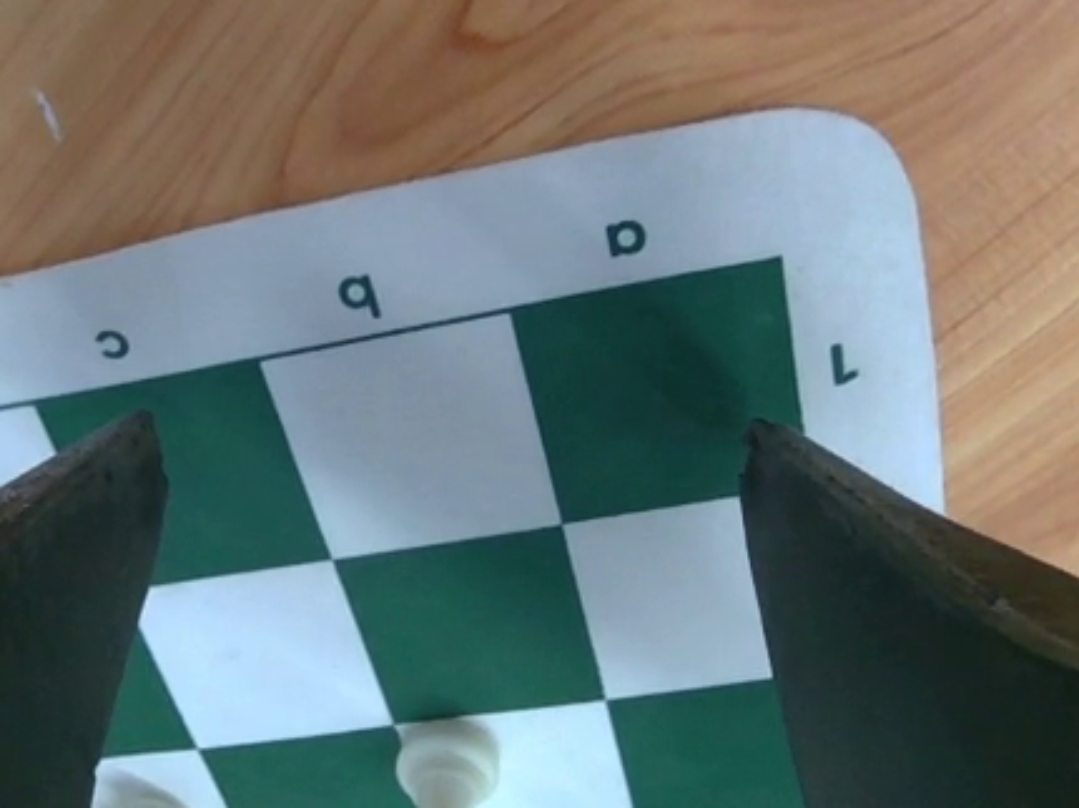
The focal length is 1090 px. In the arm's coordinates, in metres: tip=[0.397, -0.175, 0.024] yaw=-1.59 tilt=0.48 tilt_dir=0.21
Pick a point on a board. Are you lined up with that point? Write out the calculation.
Board: pixel (452, 367)
Where the gripper would land: (459, 406)
Error right in the picture ~ -0.001 m
Error up in the picture ~ 0.007 m
Picture right, in the arm's axes = (cos(yaw), sin(yaw)) = (cos(-1.59), sin(-1.59)) = (-0.019, -1.000)
Picture up, in the arm's axes = (-sin(yaw), cos(yaw)) = (1.000, -0.019)
Move = error right * picture right + error up * picture up = -0.001 * (-0.019, -1.000) + 0.007 * (1.000, -0.019) = (0.007, 0.001) m
Goal = tip + move = (0.397, -0.175) + (0.007, 0.001) = (0.404, -0.174) m
Distance to move = sqrt(0.007**2 + 0.001**2) = 0.007 m
Lined up (within 0.02 m)? 0.007 < 0.02, so yes
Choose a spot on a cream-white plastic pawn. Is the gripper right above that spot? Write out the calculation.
Cream-white plastic pawn: pixel (452, 754)
Where the gripper would land: (459, 406)
Error right in the picture ~ 0.000 m
Error up in the picture ~ -0.067 m
Picture right, in the arm's axes = (cos(yaw), sin(yaw)) = (cos(-1.59), sin(-1.59)) = (-0.019, -1.000)
Picture up, in the arm's axes = (-sin(yaw), cos(yaw)) = (1.000, -0.019)
Move = error right * picture right + error up * picture up = 0.000 * (-0.019, -1.000) + (-0.067) * (1.000, -0.019) = (-0.067, 0.001) m
Goal = tip + move = (0.397, -0.175) + (-0.067, 0.001) = (0.330, -0.174) m
Distance to move = sqrt((-0.067)**2 + 0.001**2) = 0.067 m
Lined up (within 0.02 m)? 0.067 >= 0.02, so no
